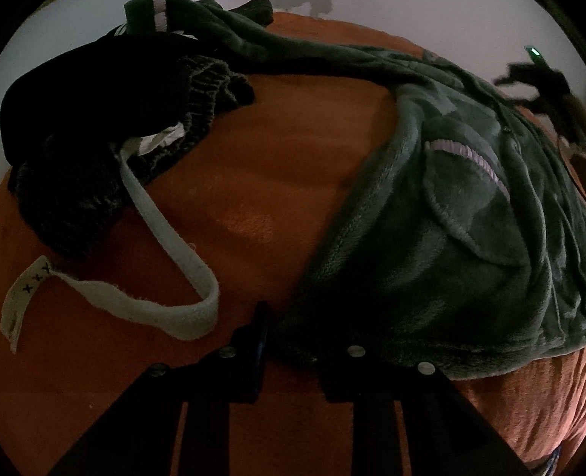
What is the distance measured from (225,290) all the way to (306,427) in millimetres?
79

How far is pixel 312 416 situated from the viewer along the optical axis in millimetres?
85

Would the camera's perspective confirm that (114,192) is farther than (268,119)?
No

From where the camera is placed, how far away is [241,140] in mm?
170

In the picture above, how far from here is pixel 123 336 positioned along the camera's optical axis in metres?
0.096

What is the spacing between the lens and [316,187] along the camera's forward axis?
0.478 ft

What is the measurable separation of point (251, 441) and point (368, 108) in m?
0.274

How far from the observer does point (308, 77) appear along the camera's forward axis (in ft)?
0.784

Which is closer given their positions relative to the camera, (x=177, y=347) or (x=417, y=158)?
(x=177, y=347)

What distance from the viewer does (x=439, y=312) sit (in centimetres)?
9.9

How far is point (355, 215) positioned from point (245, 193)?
0.068 meters

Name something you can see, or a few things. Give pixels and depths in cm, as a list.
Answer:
- pale fabric belt (183,257): 11.3 cm
- green fleece garment (442,236): 11.5 cm
- orange bedcover (234,179): 14.9 cm

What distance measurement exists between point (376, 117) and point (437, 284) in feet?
0.540

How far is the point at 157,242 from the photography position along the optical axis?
12.3cm

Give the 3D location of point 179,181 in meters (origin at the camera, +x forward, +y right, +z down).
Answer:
(0.150, -0.081, -0.041)

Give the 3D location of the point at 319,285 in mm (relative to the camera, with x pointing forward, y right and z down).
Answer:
(110, 13, 23)

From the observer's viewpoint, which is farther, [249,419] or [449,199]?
[449,199]

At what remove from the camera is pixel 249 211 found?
0.135 m
